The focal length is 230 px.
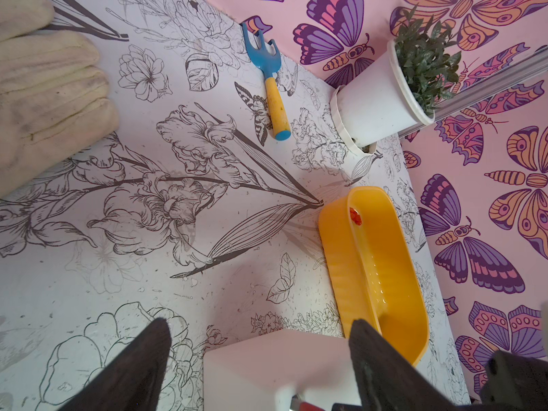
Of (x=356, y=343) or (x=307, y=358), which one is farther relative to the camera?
(x=307, y=358)

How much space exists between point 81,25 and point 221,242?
9.83 inches

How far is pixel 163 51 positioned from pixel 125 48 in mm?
44

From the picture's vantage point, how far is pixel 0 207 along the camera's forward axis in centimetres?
15.1

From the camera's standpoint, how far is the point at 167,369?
0.195 m

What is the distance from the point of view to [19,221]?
0.156 metres

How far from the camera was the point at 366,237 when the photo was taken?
0.460 m

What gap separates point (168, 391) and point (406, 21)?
2.138 ft

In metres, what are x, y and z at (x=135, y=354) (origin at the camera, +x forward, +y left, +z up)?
(0.072, 0.044, -0.045)

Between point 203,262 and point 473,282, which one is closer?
point 203,262

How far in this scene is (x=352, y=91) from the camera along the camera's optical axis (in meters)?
0.479

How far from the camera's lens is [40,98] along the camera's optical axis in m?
0.172

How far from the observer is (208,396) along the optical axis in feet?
0.652

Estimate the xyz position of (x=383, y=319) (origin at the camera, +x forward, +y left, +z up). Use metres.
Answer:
(0.429, -0.196, -0.192)

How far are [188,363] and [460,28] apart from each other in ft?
2.395

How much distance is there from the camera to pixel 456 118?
0.719m

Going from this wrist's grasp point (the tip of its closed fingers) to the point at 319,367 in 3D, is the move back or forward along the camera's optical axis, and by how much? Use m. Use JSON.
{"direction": "forward", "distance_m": 0.068}

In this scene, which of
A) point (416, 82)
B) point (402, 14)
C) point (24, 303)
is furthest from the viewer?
point (402, 14)

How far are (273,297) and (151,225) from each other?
6.37 inches

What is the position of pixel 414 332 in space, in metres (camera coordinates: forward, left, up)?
(0.393, -0.229, -0.194)

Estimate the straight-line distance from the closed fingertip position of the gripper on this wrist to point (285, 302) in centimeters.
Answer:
21.3

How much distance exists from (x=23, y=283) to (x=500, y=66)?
96.4 cm

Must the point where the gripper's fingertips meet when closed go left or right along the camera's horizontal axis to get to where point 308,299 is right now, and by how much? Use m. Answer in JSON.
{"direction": "right", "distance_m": 0.052}

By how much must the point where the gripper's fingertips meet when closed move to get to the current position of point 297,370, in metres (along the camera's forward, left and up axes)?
(0.065, -0.021, -0.057)

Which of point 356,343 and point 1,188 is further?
point 1,188

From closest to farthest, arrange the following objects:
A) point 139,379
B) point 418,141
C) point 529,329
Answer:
point 139,379, point 529,329, point 418,141

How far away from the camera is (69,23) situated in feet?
0.687
